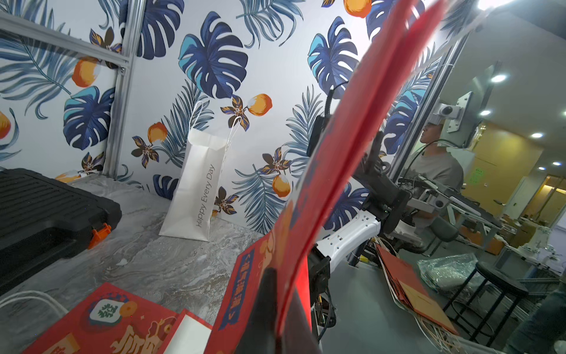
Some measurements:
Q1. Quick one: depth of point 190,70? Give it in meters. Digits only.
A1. 0.711

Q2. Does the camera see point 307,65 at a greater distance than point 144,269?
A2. Yes.

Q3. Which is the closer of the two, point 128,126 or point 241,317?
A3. point 241,317

